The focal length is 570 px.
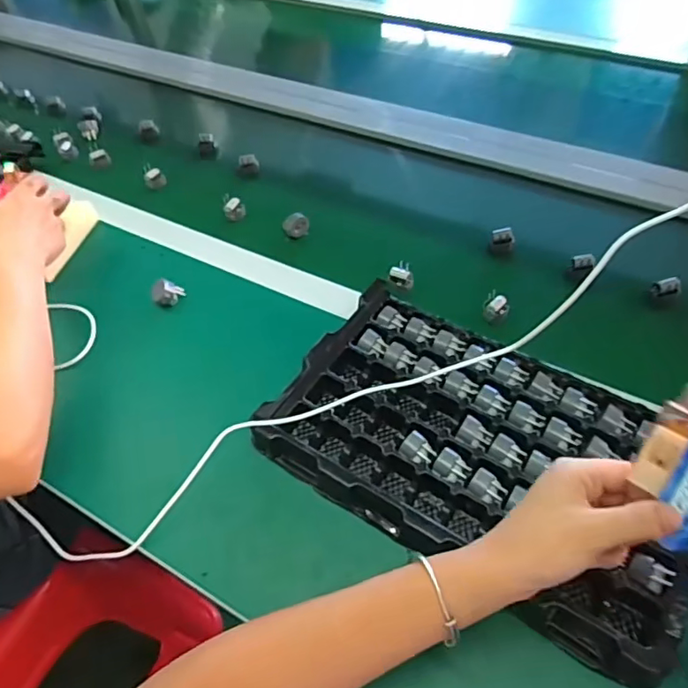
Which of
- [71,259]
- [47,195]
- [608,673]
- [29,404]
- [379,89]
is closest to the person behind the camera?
[608,673]

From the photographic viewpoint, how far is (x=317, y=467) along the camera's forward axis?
47.7cm

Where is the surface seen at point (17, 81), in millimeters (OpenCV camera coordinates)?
(-1049, -842, 1868)

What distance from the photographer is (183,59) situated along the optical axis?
160.8 cm

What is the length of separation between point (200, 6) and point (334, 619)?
5.298 ft

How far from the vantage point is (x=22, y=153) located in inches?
33.49

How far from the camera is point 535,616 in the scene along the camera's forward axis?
0.412 m

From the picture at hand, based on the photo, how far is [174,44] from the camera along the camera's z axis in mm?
1589

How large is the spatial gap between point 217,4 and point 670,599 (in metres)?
1.679

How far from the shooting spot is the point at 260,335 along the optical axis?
0.731 meters

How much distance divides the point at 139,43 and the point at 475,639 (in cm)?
169.1

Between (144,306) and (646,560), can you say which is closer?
(646,560)

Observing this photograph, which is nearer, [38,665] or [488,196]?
[38,665]

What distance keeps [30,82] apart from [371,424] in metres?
1.966

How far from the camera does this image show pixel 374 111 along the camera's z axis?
147.2 cm

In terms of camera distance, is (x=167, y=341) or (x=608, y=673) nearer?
(x=608, y=673)

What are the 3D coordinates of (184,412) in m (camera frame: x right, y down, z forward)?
(-0.200, 0.085, 0.719)

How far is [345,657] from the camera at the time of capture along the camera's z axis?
390 mm

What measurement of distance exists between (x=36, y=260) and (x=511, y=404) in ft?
1.588

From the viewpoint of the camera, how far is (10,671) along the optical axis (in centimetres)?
70.9

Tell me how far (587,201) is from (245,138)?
1.039m

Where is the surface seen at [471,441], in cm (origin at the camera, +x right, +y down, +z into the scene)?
(11.1, 8.5, 49.1)

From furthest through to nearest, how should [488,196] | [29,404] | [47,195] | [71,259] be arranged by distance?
[488,196] > [71,259] > [47,195] > [29,404]
